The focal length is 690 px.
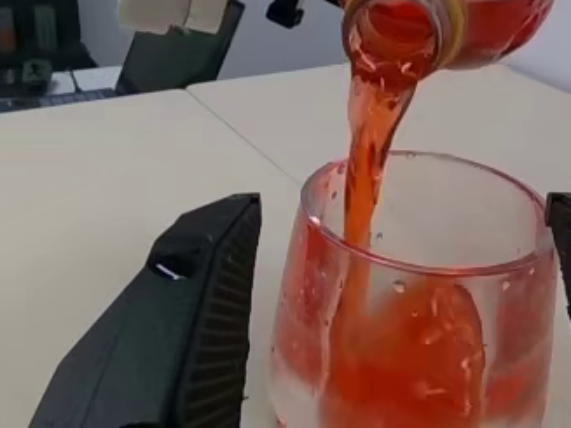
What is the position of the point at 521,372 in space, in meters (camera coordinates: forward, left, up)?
(0.164, -0.056, -0.038)

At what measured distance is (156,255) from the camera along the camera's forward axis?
0.257 feet

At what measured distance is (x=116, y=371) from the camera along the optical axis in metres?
0.07

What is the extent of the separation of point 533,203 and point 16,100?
1.00 meters

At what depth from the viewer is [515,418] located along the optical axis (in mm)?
170

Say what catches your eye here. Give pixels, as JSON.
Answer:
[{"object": "liquid", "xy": [395, 413]}]

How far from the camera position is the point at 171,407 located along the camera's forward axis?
2.51 inches

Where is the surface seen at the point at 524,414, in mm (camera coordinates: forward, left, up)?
(171, -60, -50)

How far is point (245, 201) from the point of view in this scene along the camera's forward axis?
0.10 m

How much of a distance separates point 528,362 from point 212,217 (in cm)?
10.7

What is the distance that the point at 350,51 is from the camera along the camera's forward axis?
167 mm

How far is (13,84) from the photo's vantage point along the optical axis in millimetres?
1054

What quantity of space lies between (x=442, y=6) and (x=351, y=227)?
0.06 m

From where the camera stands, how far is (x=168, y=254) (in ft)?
0.26
